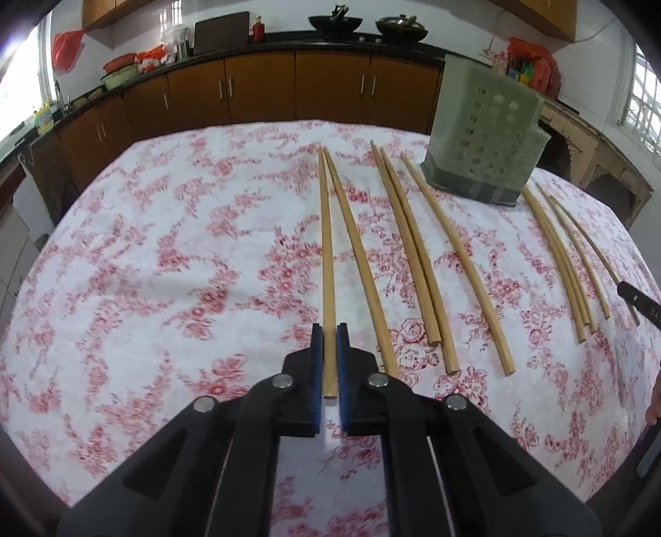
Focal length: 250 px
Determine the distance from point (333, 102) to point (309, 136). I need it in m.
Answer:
It comes to 1.102 m.
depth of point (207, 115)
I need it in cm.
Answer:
Its depth is about 114.6 cm.
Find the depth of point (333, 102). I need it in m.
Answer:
Approximately 1.149 m.
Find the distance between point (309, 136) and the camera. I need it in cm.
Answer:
About 31.2 cm.
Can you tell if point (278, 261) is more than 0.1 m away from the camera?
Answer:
yes
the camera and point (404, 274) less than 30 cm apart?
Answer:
yes
